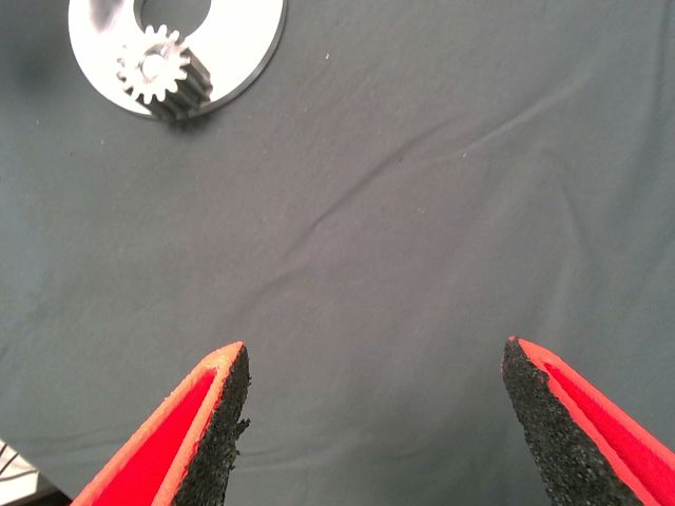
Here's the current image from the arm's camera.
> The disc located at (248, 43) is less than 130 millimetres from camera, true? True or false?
false
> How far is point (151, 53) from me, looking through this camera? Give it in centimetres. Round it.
approximately 21 centimetres
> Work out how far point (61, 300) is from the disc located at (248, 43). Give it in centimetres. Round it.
approximately 19 centimetres
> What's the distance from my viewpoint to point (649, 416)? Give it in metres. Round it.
approximately 0.20 metres
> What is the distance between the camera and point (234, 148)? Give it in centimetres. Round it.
approximately 24 centimetres
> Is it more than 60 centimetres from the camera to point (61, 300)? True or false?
false
